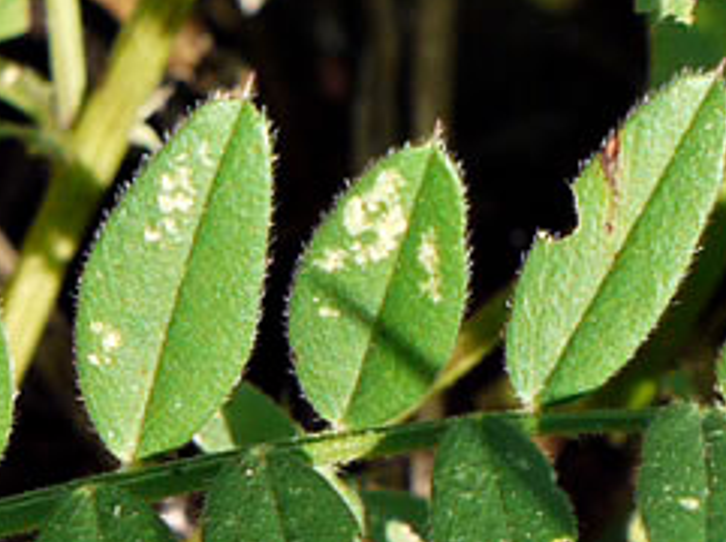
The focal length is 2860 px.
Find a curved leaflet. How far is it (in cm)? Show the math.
Position in the image: (176, 284)
Opposite edges: (122, 459), (233, 100)
Span in the image = √((233 - 122)² + (459 - 100)²) = 376 px
Real span ≈ 2.0 cm
Depth = focal length · real span / span in the image = 2860 · 2.0 / 376 = 15.2 cm
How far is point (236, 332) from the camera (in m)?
0.15
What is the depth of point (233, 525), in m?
0.15
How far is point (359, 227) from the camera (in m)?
0.15
